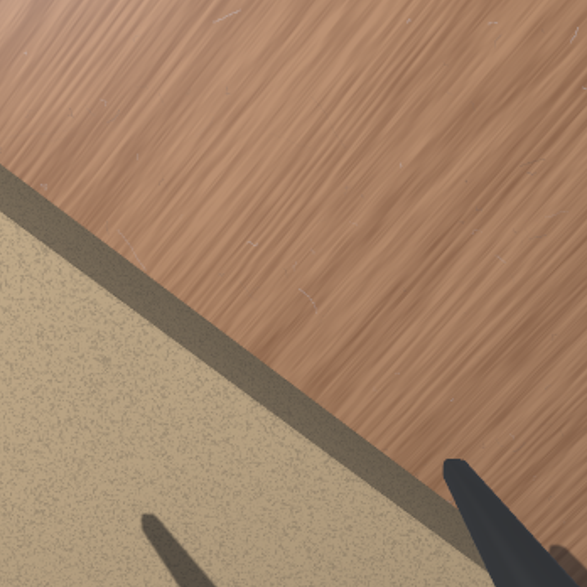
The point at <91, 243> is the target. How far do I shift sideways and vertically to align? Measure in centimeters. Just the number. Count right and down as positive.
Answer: (-3.9, -3.3)
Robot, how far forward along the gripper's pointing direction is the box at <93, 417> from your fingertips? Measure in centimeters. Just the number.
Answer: 4.8
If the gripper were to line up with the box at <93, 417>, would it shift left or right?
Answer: left
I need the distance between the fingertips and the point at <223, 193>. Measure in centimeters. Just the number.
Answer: 9.7
